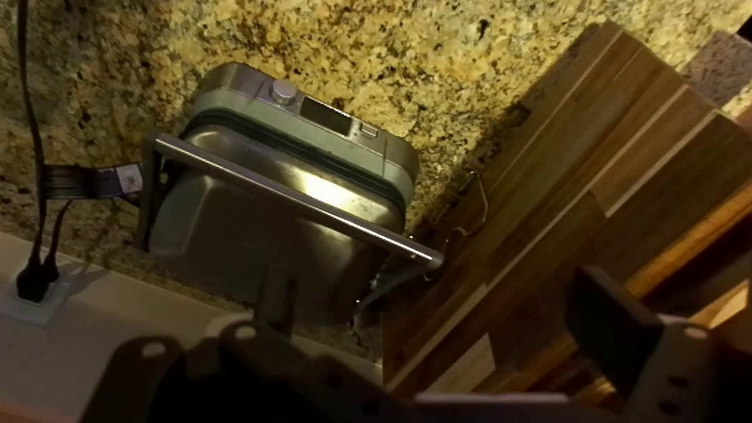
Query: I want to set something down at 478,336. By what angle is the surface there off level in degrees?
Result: 90 deg.
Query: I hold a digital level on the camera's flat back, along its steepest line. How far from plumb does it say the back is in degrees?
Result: 54 deg.
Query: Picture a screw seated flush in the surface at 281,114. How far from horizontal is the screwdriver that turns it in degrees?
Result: 33 deg.
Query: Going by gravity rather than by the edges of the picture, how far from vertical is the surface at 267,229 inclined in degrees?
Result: 85 deg.
